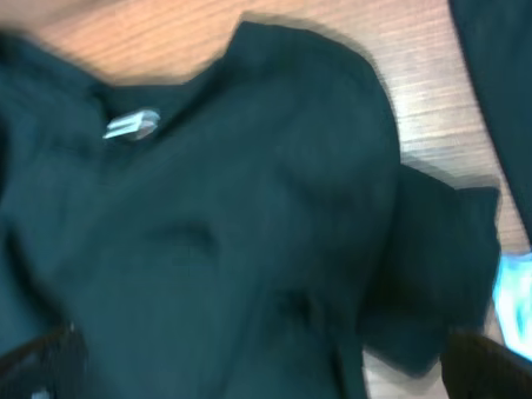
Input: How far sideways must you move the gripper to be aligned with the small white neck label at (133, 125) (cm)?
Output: left 10.1 cm
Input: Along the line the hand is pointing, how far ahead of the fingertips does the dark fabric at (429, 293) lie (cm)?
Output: 12.5 cm
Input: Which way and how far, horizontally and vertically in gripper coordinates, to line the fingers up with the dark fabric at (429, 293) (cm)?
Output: right 10.5 cm, down 8.0 cm
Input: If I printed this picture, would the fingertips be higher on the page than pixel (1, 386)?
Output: yes
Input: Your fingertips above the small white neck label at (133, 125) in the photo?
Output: no
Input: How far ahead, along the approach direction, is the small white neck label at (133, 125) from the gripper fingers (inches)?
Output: 8.7 in
